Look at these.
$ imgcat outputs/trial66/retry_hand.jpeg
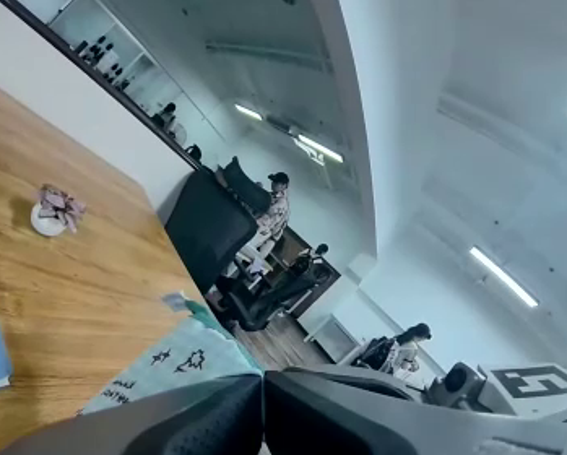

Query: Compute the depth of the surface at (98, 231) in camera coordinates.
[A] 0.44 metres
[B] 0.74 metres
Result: [A]
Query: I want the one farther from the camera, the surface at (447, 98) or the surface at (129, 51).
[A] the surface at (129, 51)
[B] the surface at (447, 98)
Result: [A]
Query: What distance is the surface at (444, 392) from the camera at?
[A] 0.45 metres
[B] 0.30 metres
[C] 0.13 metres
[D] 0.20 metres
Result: [C]
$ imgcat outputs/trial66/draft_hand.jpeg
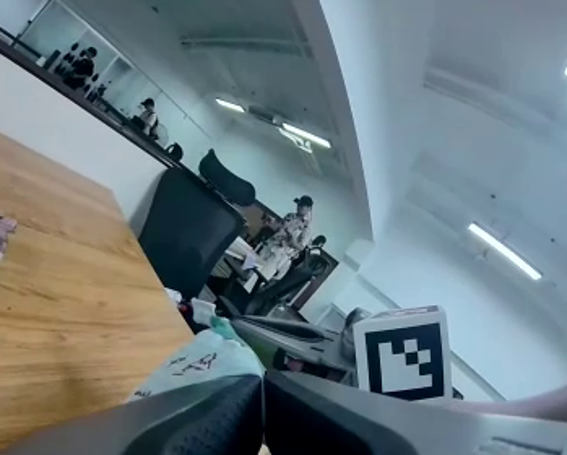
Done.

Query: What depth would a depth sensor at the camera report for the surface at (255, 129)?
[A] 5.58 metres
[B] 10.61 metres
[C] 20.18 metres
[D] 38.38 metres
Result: [A]
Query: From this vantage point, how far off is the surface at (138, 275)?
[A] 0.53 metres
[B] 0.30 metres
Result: [A]
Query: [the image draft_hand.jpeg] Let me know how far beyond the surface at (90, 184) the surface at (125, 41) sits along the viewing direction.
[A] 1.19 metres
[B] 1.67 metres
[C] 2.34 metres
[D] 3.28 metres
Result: [D]
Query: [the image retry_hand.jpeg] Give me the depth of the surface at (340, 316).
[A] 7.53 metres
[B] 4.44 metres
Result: [B]
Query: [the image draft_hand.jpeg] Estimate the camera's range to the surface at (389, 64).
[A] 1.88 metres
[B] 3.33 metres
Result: [A]
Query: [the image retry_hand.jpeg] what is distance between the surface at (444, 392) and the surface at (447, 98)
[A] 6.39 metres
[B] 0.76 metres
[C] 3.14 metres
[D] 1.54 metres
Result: [C]
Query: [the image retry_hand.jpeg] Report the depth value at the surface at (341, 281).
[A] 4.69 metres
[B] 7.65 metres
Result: [A]
